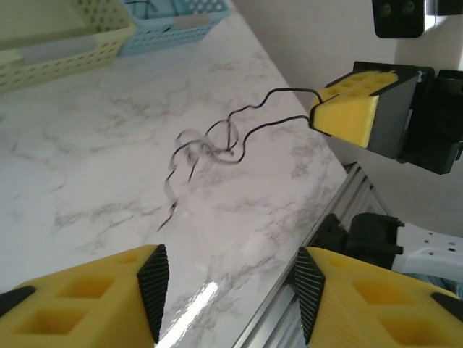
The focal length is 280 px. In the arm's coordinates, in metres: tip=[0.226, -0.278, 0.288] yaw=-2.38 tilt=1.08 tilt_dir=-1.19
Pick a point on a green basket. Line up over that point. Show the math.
Green basket: pixel (102, 25)
Spot straight below the gripper: (87, 291)
Offset right in the image ≈ -0.061 m (measured parallel to the ground, though from here the point appears right of the landing spot)
Offset up in the image ≈ 0.336 m
Image right, in the arm's axes = (cos(yaw), sin(yaw)) = (cos(-2.38), sin(-2.38)) = (-0.724, -0.690)
Image up, in the arm's axes = (-sin(yaw), cos(yaw)) = (0.690, -0.724)
Move = offset right · image right + offset up · image up = -0.061 · (-0.724, -0.690) + 0.336 · (0.690, -0.724) = (0.276, -0.201) m
Goal = tip + move = (0.226, -0.278) + (0.276, -0.201) = (0.502, -0.479) m
Distance to move = √(0.276² + (-0.201)²) = 0.341 m
Lined up to begin with (within 0.02 m)? 0.341 ≥ 0.02, so no
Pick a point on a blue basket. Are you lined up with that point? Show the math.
Blue basket: pixel (168, 23)
Spot straight below the gripper: (87, 291)
Offset right in the image ≈ 0.015 m
Offset up in the image ≈ 0.341 m
Image right, in the arm's axes = (cos(yaw), sin(yaw)) = (cos(-2.38), sin(-2.38)) = (-0.724, -0.690)
Image up, in the arm's axes = (-sin(yaw), cos(yaw)) = (0.690, -0.724)
Move = offset right · image right + offset up · image up = 0.015 · (-0.724, -0.690) + 0.341 · (0.690, -0.724) = (0.224, -0.257) m
Goal = tip + move = (0.226, -0.278) + (0.224, -0.257) = (0.450, -0.535) m
Distance to move = √(0.224² + (-0.257)²) = 0.341 m
Lined up (within 0.02 m)? 0.341 ≥ 0.02, so no
